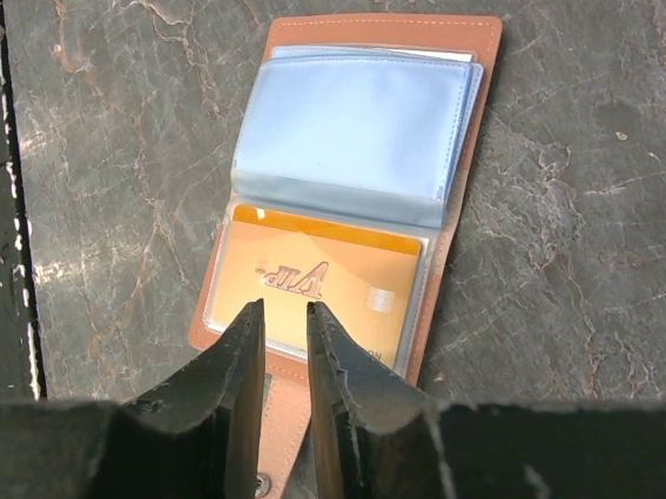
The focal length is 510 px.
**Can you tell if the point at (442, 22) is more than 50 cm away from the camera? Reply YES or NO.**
NO.

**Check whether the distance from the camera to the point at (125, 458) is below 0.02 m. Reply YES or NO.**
NO.

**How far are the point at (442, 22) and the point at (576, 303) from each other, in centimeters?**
Straight-line distance, the point at (442, 22) to the point at (576, 303): 11.8 cm.

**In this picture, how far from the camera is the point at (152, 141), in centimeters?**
The point at (152, 141) has a depth from the camera of 26.0 cm.

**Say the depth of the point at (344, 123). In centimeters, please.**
The point at (344, 123) sits 20.8 cm from the camera.

